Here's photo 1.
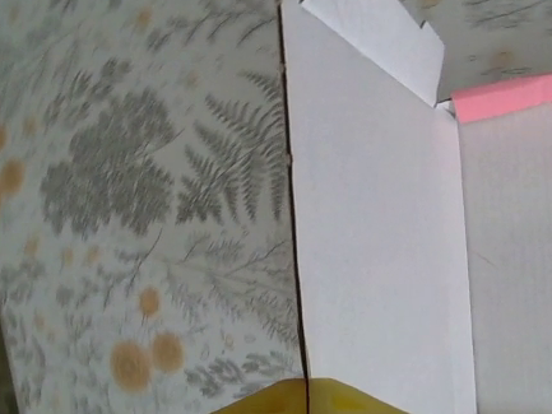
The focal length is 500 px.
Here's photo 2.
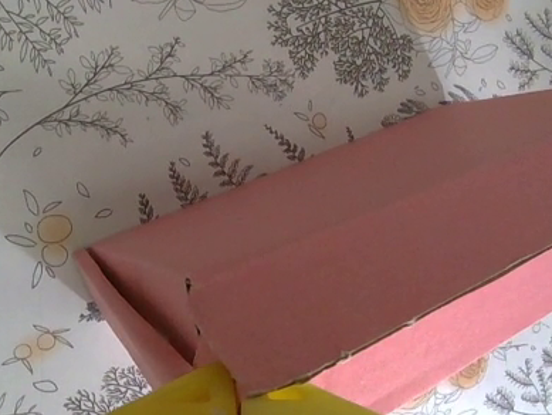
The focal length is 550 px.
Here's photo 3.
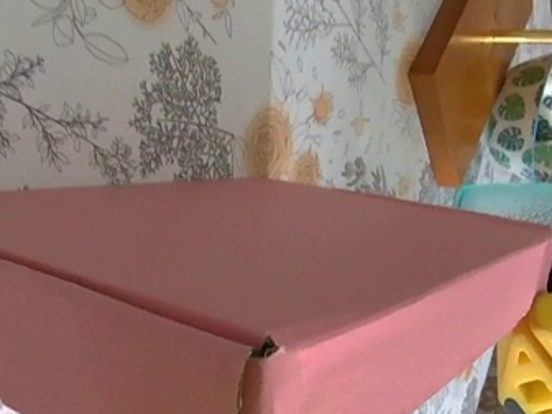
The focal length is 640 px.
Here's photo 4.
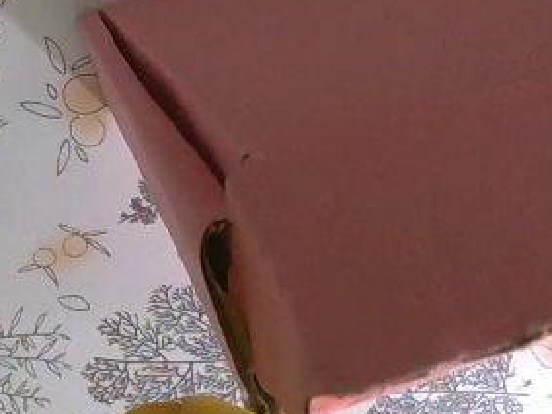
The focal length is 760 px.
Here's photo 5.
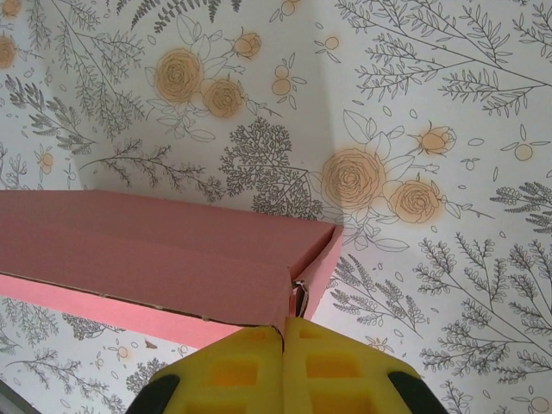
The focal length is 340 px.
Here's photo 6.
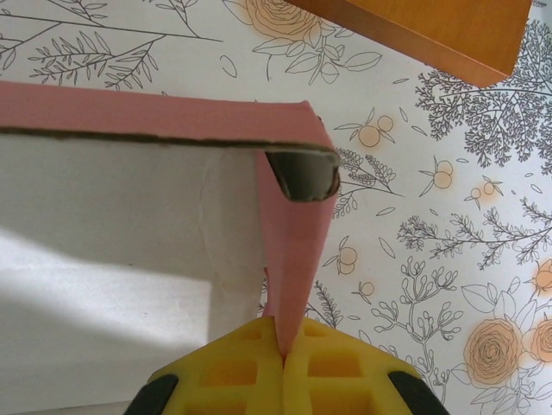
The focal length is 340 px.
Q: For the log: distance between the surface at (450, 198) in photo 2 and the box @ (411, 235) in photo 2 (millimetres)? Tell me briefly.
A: That's roughly 16 mm.
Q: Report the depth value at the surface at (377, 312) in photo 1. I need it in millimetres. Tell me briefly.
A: 172 mm or so.
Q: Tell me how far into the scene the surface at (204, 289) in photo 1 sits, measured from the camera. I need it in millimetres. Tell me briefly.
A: Close to 342 mm.
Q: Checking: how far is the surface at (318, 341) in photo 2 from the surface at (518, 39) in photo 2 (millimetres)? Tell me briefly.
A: About 282 mm, straight-line.
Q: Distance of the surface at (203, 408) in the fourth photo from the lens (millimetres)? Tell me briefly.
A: 88 mm.
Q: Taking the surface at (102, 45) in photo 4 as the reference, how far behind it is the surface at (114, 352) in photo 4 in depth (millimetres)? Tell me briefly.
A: Approximately 58 mm.
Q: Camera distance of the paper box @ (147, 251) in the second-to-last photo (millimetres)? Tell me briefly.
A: 138 mm, roughly.
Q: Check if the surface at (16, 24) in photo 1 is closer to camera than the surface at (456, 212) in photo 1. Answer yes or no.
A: No
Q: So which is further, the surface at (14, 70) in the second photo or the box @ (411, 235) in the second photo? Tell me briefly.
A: I think the surface at (14, 70) in the second photo.
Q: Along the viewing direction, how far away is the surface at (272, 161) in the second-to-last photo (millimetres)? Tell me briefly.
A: The surface at (272, 161) in the second-to-last photo sits about 232 mm away.
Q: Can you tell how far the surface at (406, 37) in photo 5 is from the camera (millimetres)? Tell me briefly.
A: The depth is 205 mm.
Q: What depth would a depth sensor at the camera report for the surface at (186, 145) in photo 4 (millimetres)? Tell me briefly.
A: Around 124 mm.
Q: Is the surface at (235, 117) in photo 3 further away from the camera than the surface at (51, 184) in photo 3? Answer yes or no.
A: Yes
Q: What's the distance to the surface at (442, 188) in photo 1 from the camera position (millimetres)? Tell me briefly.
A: Approximately 235 mm.
